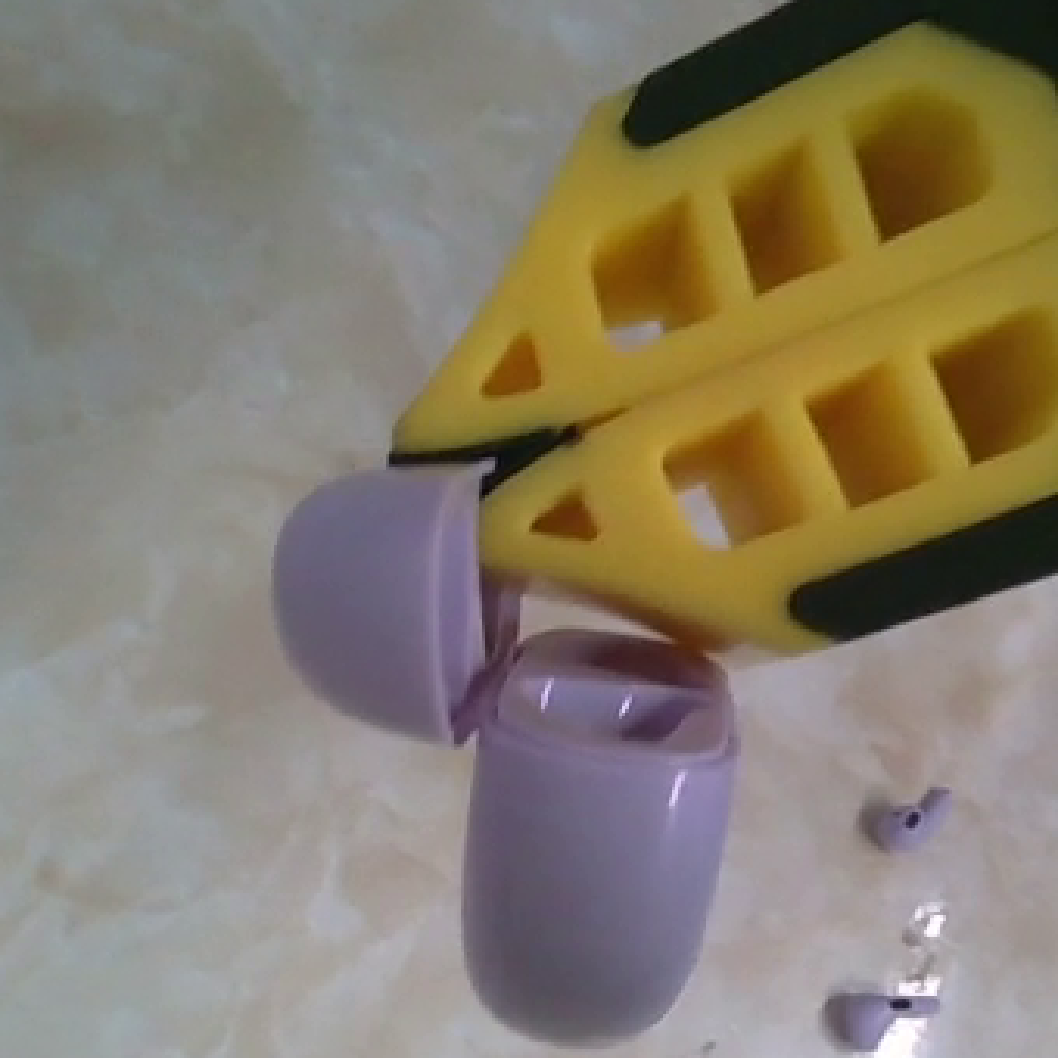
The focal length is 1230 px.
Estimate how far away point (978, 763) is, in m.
0.402
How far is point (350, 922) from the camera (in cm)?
31.6
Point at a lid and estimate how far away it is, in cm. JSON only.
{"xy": [387, 608], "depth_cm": 10.1}
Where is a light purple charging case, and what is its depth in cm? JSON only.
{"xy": [586, 956], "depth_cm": 9.4}
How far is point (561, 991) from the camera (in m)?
0.095
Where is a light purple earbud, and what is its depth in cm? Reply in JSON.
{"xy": [903, 826], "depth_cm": 37.3}
